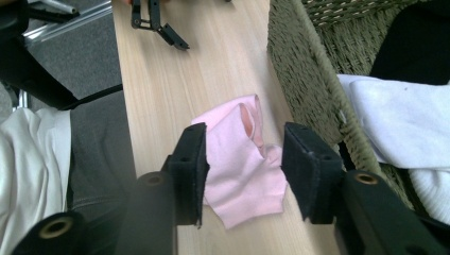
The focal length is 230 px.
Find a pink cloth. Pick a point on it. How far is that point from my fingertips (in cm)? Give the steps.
Where the fingertips would meet: at (242, 140), depth ≈ 11.2 cm
Pink cloth: at (245, 180), depth ≈ 23.2 cm
Ahead = object depth - fingertip depth = 23.2 - 11.2 = 12.0 cm
Right of the fingertips ≈ 1.2 cm
Down from the fingertips ≈ 4.7 cm
Straight-line distance = √(ahead² + right² + down²) = √(12.0² + 1.2² + 4.7²) = 12.9 cm
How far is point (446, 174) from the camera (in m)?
0.196
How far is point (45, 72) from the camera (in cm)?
46.7
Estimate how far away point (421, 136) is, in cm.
20.3
